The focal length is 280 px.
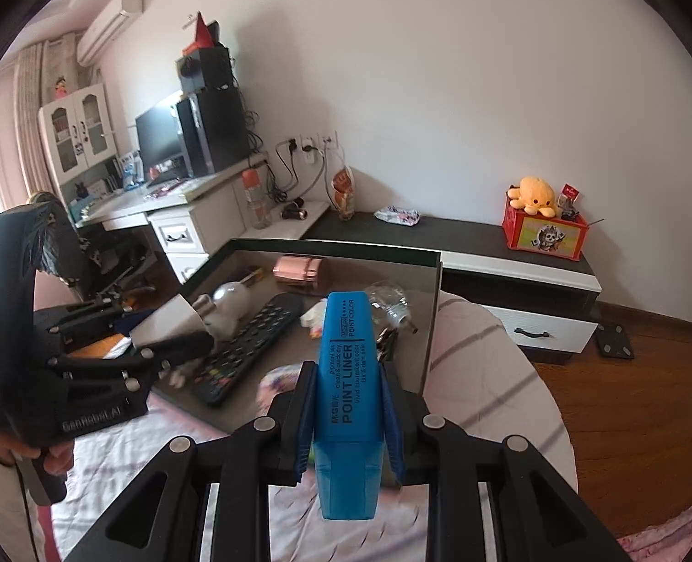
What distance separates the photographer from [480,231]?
1.046 m

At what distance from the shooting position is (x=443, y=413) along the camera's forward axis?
198 millimetres

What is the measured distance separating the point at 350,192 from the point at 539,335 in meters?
0.964

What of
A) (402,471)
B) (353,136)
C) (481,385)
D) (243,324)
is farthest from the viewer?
(353,136)

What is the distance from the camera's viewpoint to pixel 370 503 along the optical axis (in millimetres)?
83

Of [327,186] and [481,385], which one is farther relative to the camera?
[327,186]

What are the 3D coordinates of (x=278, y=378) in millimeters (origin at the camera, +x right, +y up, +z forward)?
(-55, -78, 214)

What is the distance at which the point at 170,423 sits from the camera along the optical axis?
0.678ft

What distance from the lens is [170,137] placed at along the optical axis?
3.751 feet

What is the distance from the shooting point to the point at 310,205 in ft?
4.211

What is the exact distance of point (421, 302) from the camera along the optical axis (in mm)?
299

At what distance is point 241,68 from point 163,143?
0.592m

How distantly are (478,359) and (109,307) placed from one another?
1.010 ft

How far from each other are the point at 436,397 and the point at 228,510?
20.2cm

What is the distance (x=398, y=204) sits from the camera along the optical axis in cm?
120.7

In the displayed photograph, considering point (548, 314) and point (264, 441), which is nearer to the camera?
point (264, 441)

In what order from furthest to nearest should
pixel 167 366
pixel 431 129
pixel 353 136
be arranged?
pixel 353 136 > pixel 431 129 > pixel 167 366

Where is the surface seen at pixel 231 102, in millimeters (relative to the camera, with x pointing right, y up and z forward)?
(-495, 790, 980)

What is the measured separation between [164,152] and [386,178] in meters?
1.216

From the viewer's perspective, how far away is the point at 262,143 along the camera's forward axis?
3.995 feet

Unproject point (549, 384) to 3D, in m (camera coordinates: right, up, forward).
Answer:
(0.837, -0.405, 0.875)

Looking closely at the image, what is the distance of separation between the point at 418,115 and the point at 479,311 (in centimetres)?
96.2

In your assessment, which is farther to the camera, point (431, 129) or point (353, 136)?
point (353, 136)
